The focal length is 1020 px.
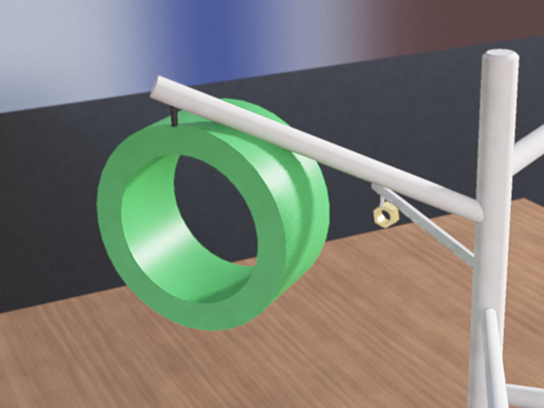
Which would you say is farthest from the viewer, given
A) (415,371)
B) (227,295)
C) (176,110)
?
(415,371)

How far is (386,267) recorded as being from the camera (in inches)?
44.95

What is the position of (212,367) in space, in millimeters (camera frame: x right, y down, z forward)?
(-56, 152, 945)

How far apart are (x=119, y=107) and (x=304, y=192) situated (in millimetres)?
4432

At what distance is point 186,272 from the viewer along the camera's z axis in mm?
522

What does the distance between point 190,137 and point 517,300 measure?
2.197 feet

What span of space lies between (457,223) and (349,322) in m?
0.29

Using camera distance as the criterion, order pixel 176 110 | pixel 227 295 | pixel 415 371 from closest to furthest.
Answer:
pixel 176 110, pixel 227 295, pixel 415 371

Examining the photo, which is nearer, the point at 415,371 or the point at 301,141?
the point at 301,141

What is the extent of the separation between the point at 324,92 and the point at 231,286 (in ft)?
14.80

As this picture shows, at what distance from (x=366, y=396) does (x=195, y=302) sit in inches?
16.79

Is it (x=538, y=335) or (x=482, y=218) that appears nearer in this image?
(x=482, y=218)

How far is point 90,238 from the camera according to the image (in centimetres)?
331.2

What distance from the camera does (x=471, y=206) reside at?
498mm

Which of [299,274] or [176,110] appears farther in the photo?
[299,274]

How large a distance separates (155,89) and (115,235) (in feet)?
0.29

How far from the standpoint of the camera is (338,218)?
134.04 inches

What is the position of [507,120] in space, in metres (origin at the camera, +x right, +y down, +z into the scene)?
(0.111, -0.040, 0.481)

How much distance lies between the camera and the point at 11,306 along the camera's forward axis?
2.86 meters

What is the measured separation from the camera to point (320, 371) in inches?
36.67

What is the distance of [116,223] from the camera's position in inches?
19.83

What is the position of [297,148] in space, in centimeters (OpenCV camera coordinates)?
(1.2, -2.6, 47.5)

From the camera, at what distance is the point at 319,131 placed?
14.300 ft
